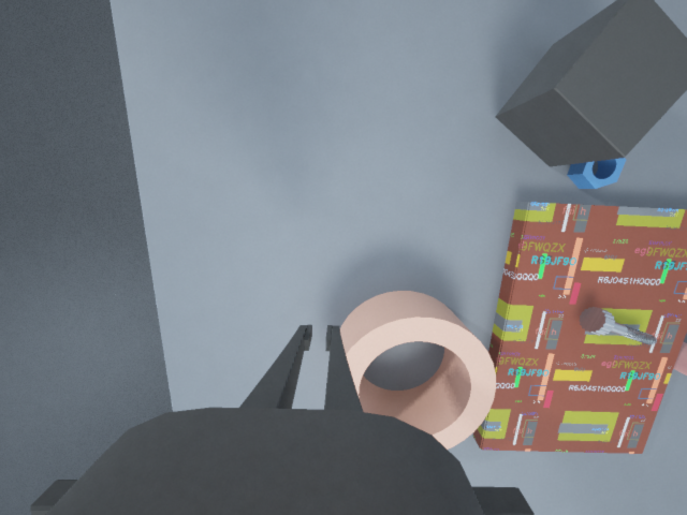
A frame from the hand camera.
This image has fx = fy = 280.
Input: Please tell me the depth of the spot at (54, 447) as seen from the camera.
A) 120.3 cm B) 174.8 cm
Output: A)
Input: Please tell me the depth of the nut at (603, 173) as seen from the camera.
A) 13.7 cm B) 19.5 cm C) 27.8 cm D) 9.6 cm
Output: B)
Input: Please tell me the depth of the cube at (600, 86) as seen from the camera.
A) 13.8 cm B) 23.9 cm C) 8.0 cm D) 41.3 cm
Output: A)
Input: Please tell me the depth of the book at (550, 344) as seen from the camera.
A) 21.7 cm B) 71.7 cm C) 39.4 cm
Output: A)
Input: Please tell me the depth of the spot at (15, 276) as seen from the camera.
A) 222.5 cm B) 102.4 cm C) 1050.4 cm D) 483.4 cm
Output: B)
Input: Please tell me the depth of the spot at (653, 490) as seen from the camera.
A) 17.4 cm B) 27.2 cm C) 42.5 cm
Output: B)
